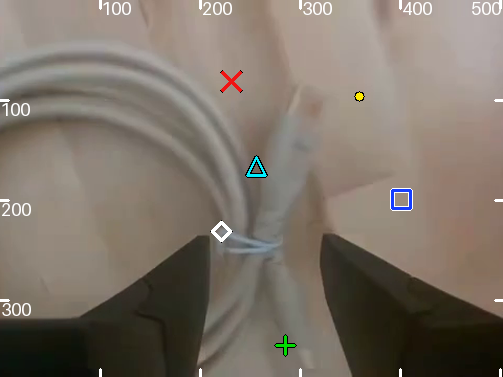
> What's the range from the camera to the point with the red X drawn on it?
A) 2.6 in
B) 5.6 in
B
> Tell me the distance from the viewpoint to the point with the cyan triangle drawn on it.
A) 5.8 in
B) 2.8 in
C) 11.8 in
A
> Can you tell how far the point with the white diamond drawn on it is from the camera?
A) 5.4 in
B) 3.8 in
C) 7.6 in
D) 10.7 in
A
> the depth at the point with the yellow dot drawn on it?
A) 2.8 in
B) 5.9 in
B
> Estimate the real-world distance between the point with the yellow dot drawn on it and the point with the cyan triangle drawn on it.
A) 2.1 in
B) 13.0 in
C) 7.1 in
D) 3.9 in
A
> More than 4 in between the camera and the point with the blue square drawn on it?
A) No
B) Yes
B
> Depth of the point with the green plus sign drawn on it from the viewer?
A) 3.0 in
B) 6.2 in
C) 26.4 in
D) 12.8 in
B
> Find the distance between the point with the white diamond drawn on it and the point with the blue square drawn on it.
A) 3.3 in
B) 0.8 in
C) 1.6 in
A
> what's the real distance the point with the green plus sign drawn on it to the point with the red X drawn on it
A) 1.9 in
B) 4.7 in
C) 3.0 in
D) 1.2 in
B
